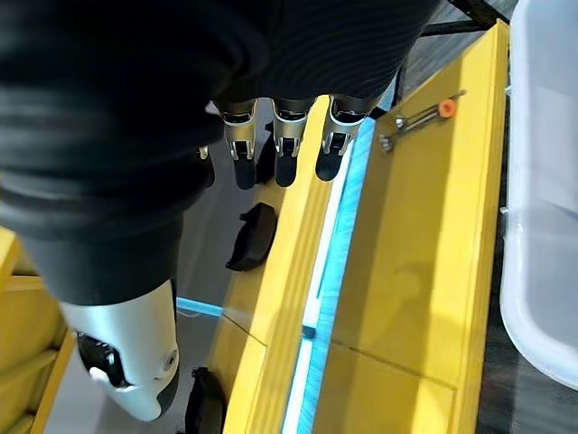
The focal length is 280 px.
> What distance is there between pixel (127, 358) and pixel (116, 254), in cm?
about 4.0 centimetres
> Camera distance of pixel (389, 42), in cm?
about 6.9 centimetres
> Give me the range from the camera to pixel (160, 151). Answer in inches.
about 2.2 inches
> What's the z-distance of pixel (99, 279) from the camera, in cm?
about 6.8 centimetres
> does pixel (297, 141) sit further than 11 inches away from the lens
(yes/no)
no
